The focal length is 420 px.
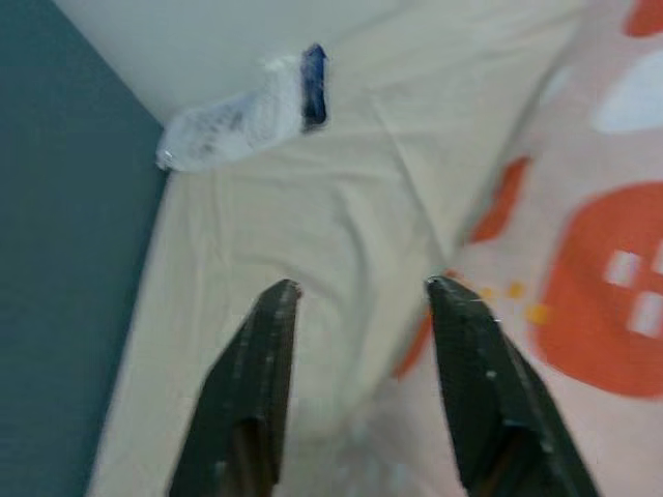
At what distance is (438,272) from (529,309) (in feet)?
0.68

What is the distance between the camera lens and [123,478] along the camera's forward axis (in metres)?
0.42

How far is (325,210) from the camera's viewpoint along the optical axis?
0.52 meters

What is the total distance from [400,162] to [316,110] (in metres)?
0.22

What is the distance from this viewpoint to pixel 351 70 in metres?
0.67

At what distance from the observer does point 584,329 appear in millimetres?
158

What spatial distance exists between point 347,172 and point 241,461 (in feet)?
1.60

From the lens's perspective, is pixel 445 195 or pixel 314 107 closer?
pixel 445 195

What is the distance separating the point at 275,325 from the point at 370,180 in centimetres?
43.6

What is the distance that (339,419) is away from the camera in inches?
14.05

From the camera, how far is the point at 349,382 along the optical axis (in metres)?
0.37

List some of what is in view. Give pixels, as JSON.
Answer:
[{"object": "teal panel", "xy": [62, 270]}]

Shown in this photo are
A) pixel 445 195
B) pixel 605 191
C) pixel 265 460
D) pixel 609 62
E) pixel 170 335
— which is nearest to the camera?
pixel 265 460

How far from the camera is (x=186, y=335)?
1.671ft

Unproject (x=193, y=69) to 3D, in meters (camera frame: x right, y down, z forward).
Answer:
(-0.263, -0.334, 0.789)

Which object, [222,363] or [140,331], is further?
[140,331]

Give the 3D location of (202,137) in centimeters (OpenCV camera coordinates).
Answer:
(-23.7, -20.0, 76.4)

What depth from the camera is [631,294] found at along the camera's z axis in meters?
0.15
